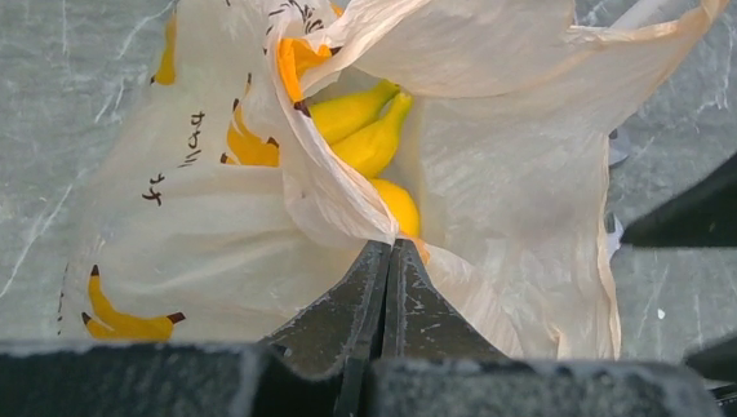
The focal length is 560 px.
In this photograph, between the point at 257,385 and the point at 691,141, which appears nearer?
the point at 257,385

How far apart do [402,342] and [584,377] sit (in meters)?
0.049

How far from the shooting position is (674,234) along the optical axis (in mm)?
233

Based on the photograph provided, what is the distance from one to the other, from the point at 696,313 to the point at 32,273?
54.5 cm

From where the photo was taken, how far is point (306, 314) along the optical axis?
94 millimetres

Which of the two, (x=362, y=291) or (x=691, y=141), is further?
(x=691, y=141)

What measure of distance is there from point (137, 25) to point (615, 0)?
56.3 cm

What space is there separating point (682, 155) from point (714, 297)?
166mm

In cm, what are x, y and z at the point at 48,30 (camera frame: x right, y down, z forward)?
(-22.6, -12.7, 40.8)

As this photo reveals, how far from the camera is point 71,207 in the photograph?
1.209ft

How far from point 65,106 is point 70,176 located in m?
0.053

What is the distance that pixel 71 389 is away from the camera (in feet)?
0.114

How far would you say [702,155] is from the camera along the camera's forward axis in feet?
2.022

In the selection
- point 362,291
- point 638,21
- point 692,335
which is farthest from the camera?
point 692,335

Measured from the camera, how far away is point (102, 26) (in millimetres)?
423

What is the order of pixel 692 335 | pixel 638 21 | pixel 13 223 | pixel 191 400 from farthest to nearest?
pixel 692 335, pixel 638 21, pixel 13 223, pixel 191 400

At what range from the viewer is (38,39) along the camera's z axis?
0.402 metres

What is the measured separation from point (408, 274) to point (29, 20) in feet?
1.347

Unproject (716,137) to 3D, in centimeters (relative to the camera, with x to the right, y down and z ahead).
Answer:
(42.6, -8.6, 64.0)

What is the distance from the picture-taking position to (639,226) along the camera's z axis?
238 mm

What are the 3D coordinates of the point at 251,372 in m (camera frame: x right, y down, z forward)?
(-0.007, 0.010, 0.036)

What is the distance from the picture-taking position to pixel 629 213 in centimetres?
53.6

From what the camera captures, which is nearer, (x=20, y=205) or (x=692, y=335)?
(x=20, y=205)
